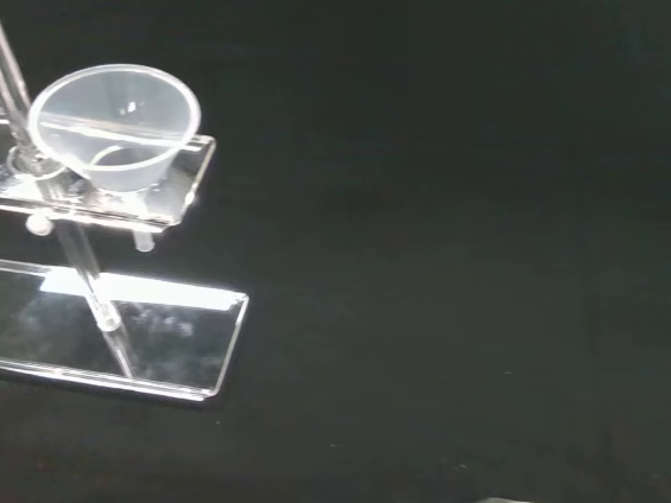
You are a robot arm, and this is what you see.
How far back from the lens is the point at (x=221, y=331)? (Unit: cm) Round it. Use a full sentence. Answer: The point at (x=221, y=331) is at a depth of 57 centimeters.
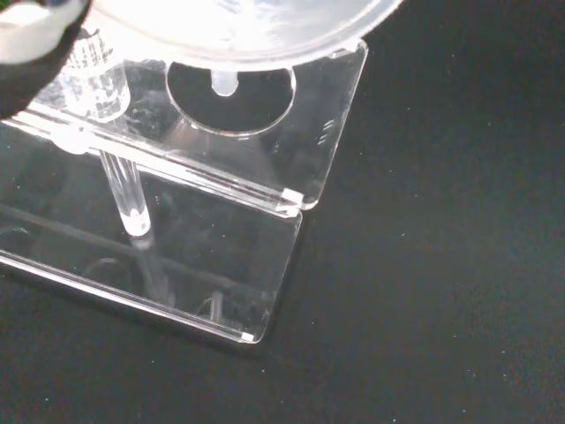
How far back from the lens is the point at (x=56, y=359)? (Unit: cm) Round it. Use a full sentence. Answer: The point at (x=56, y=359) is at a depth of 32 centimeters.
